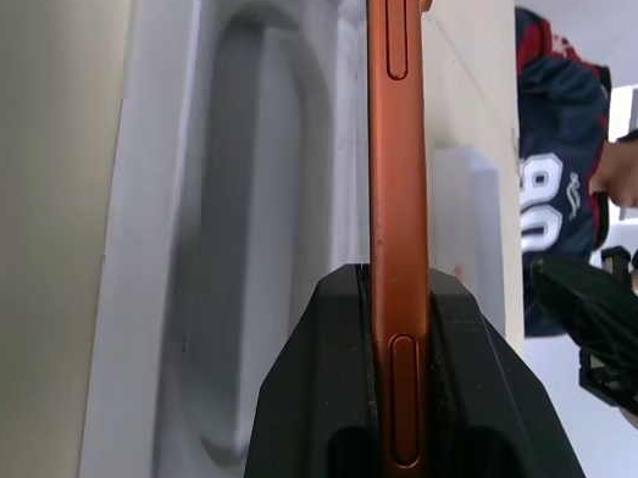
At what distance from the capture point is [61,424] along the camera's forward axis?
94 mm

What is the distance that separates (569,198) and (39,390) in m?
1.078

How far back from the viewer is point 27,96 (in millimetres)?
91

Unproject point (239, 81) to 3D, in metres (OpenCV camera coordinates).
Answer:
(-0.023, -0.047, 0.142)

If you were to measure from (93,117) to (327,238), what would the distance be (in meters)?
0.098

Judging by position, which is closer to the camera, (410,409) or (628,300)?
(410,409)

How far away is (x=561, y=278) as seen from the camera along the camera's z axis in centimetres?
18.8

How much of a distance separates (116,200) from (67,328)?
28mm

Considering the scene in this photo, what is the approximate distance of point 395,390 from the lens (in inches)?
2.61

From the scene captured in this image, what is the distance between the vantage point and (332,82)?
0.189m

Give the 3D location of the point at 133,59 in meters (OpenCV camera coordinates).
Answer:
(-0.042, -0.041, 0.110)

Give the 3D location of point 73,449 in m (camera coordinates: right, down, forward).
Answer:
(-0.048, 0.041, 0.095)

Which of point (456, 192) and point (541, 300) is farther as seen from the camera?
point (456, 192)

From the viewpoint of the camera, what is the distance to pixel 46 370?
92 millimetres

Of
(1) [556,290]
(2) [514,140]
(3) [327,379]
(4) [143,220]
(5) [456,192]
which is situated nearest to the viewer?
(3) [327,379]

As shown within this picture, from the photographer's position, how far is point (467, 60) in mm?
418

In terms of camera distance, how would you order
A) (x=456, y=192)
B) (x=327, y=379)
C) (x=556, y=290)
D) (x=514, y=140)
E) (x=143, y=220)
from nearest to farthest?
(x=327, y=379), (x=143, y=220), (x=556, y=290), (x=456, y=192), (x=514, y=140)

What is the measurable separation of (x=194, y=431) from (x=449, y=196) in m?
0.239

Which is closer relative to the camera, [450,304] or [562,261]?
[450,304]

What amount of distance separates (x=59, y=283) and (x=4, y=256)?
11mm

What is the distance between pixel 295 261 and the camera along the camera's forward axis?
0.165 m

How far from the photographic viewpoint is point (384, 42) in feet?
0.244

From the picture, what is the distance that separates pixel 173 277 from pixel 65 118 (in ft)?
0.130
